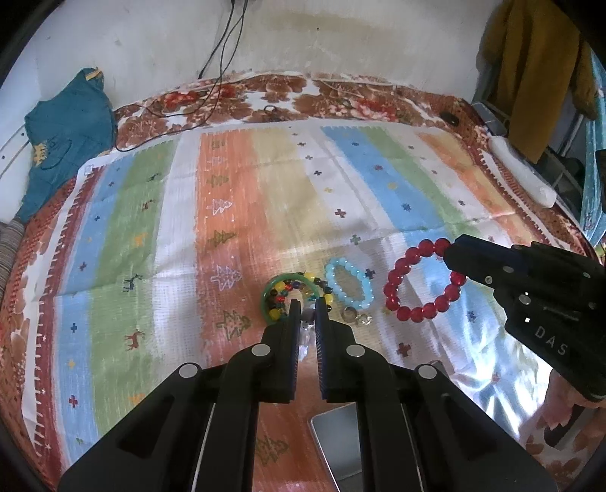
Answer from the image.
Range to the point at (175, 364), in cm? Tell me briefly.
=> It's about 20.5cm away.
Distance between the point at (295, 79) and the point at (175, 364) please
(Unit: cm) Tell me briefly.
=> I'd say 85.0cm.
I want to know how far the point at (192, 120) is from the camera. (Unit: cm) Tell me briefly.
=> It's roughly 51.9cm from the lens.
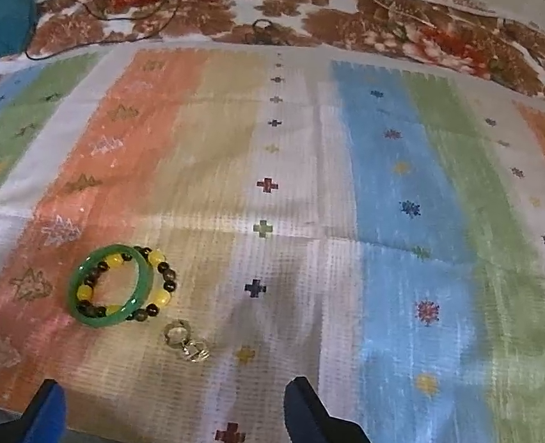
Range to the point at (489, 440), in cm? Tell me briefly.
=> It's about 21.3cm away.
Distance between the point at (141, 40) and the point at (178, 63) please
(Unit: cm) Tell me briefly.
=> I'd say 14.5cm.
I want to know how far the point at (29, 27) is from the camera. (Unit: cm) Tell me briefly.
=> It's roughly 68.6cm from the lens.
